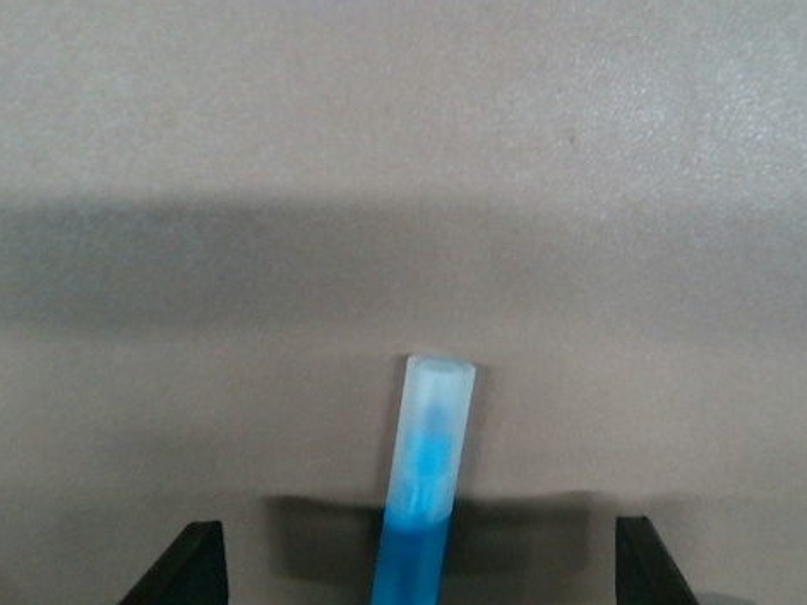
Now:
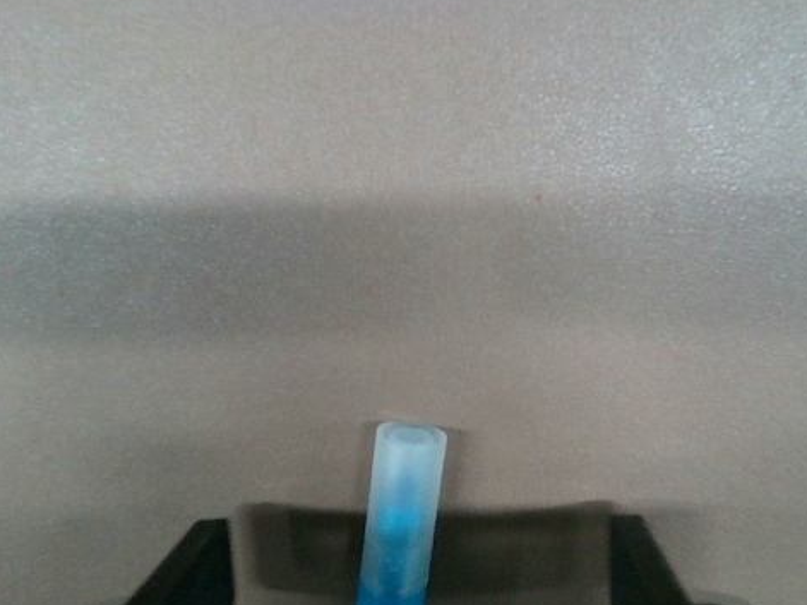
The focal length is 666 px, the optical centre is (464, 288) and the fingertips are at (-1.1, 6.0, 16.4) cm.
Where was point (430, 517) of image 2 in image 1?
[456, 449]
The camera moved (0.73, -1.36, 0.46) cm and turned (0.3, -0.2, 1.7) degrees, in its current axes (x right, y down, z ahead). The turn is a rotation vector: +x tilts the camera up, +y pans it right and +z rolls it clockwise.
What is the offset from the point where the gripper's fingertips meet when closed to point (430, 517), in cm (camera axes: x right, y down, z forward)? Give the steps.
Match in image 1: (456, 449)
Lens distortion: small
With the camera's turn undone = (456, 449) rotated by (-0.3, 0.2, -1.7) degrees = (463, 453)
Parallax in y = 453 − 517 = -64 px
Pixels from centre = 453 − 288 = 165 px
Depth = (focal length × move down − pixels from centre × move ahead) / parallax = (666 × (-1.36) − 165 × 0.46) / (-64) = (-905.76 − 75.9) / (-64) = -981.66 / (-64) = 15.3 cm
Right of the camera = (x − centre x) × depth / focal length = (430 − 464) × 15.3 / 666 = -0.8 cm
Down from the camera = (y − centre y) × depth / focal length = (517 − 288) × 15.3 / 666 = 5.3 cm
Offset = (right, down, depth) − fingertips = (-0.8, 5.3, 15.3) − (-1.1, 6.0, 16.4) = (0.3, -0.7, -1.1) cm
Would closing now pinch that exact spot? yes
